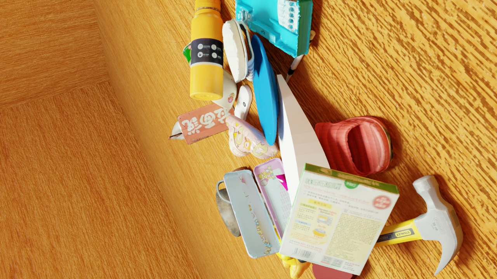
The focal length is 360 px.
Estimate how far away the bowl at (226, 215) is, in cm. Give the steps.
Opposite edges: (221, 189), (236, 236)
Physical span ~ 16.5 cm
Span in the image = sqrt((236 - 221)**2 + (236 - 189)**2) = 49 px
Distance = focal length * physical span / span in the image = 360 * 16.5 / 49 = 121.2 cm
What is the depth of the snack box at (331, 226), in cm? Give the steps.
Opposite edges: (292, 205), (382, 230)
Physical span ~ 13.9 cm
Span in the image = sqrt((382 - 292)**2 + (230 - 205)**2) = 93 px
Distance = focal length * physical span / span in the image = 360 * 13.9 / 93 = 53.8 cm
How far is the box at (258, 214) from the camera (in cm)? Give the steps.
Opposite edges: (245, 169), (271, 254)
Physical span ~ 19.6 cm
Span in the image = sqrt((271 - 245)**2 + (254 - 169)**2) = 89 px
Distance = focal length * physical span / span in the image = 360 * 19.6 / 89 = 79.3 cm
